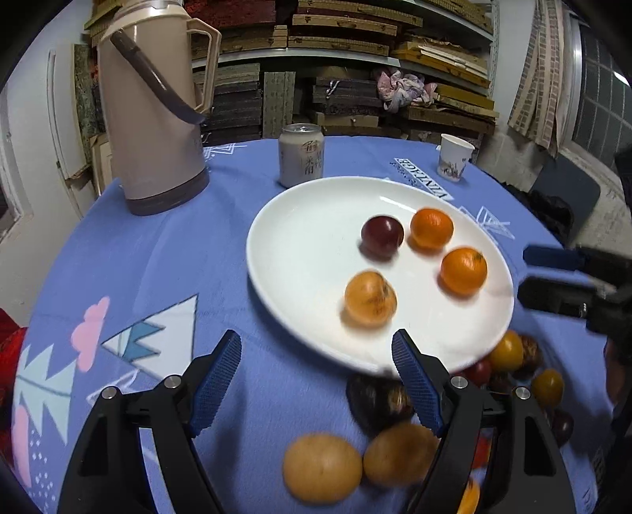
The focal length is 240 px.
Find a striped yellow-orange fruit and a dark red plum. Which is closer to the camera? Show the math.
Striped yellow-orange fruit: pixel (370, 299), depth ~ 15.7 cm
Dark red plum: pixel (382, 235), depth ~ 21.1 cm
Comparison: 15.7 < 21.1
Answer: striped yellow-orange fruit
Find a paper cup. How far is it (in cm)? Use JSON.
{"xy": [454, 162], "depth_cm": 38.6}
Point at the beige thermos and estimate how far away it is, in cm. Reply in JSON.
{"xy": [154, 119], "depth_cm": 21.6}
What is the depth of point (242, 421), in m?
0.131
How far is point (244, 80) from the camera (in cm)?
90.8
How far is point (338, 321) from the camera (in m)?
0.181
